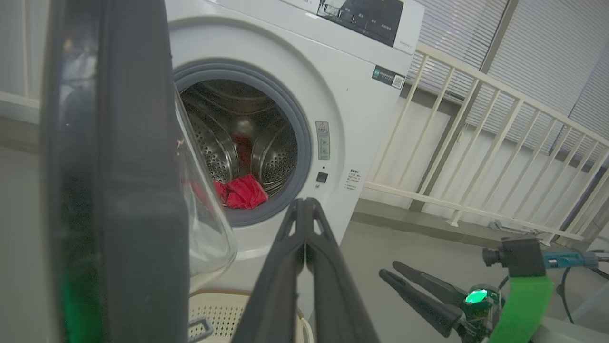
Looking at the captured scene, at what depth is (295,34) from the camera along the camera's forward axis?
401 millimetres

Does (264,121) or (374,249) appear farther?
(374,249)

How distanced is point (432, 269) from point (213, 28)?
129.8cm

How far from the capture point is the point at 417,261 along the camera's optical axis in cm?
115.3

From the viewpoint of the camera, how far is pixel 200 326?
0.536 metres

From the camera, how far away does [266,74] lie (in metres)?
0.434

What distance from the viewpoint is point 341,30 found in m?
0.411

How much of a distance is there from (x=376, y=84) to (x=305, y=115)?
0.149 metres

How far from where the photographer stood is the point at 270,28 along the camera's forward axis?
0.388 m

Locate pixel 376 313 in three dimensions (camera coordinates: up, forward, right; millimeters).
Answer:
(-510, 804, 255)

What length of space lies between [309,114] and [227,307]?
49.2 cm

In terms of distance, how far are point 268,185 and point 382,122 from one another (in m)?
0.341

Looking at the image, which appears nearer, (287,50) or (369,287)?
(287,50)

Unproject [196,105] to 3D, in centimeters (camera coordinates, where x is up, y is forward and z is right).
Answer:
(19.0, 71.5, -32.8)

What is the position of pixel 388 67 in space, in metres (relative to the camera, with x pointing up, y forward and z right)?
(0.190, 0.443, 0.164)

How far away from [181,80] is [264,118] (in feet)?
1.121

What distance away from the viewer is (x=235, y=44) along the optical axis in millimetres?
404

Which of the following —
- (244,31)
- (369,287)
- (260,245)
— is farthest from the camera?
(369,287)

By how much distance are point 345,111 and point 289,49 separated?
154mm

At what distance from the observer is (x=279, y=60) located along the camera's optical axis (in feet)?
1.398

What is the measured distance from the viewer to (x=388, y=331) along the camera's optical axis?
0.744 meters

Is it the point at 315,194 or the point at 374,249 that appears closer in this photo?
the point at 315,194

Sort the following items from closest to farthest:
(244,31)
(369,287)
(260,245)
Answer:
(244,31) → (260,245) → (369,287)
